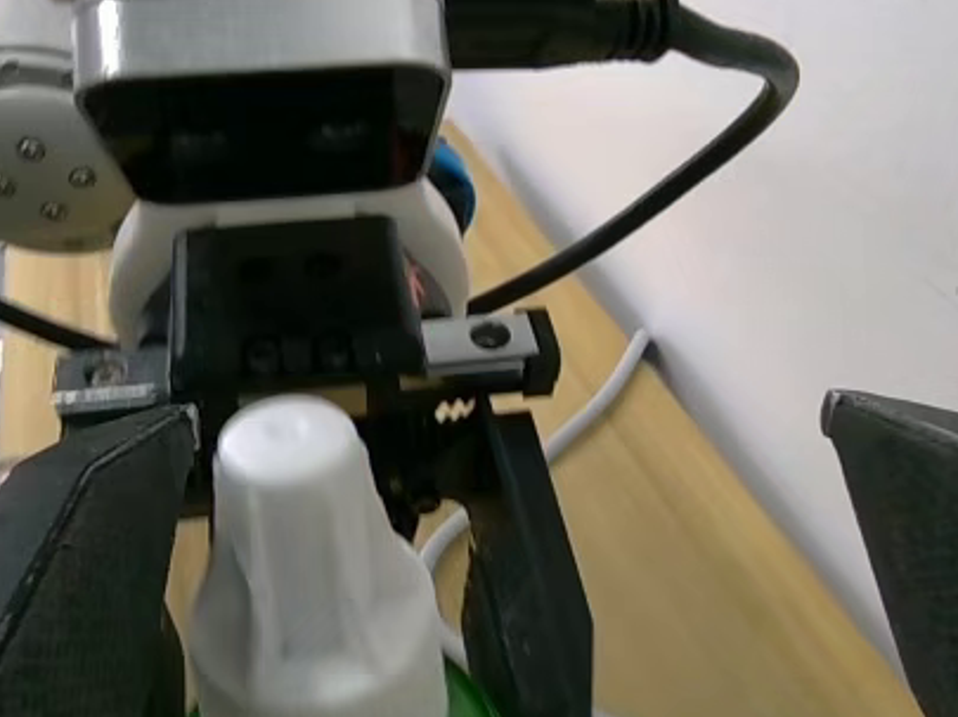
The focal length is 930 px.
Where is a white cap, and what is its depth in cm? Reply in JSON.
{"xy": [318, 618], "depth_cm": 9.6}
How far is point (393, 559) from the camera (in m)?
0.104
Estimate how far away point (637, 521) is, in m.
0.363
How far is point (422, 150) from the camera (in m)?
0.134
